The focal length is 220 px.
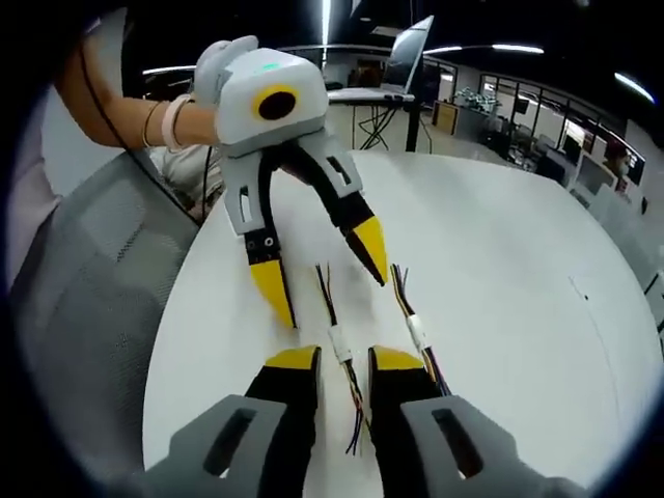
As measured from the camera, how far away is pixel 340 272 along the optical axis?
0.224 metres

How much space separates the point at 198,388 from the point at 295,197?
29.2 cm

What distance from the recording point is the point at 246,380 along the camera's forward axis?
0.463 ft

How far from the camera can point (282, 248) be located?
250 millimetres

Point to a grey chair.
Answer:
[83, 291]

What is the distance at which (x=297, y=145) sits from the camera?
0.473 ft

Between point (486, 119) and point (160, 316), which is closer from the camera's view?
point (160, 316)

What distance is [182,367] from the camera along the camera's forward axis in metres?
0.139

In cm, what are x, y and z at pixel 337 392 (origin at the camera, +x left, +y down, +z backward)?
(0.1, 10.6, -13.8)

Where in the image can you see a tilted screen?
(405, 62)

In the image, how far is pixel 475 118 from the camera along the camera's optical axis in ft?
10.675

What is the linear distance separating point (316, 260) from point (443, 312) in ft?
0.465

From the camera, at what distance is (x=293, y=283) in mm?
213

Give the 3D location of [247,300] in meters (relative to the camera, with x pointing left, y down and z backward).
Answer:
(0.090, 0.048, -0.198)

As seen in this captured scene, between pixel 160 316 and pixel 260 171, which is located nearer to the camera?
pixel 260 171

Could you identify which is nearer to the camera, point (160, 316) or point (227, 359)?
point (227, 359)

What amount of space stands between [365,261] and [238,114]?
13.0cm

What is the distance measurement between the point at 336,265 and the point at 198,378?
17.9cm

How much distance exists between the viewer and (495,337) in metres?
0.160
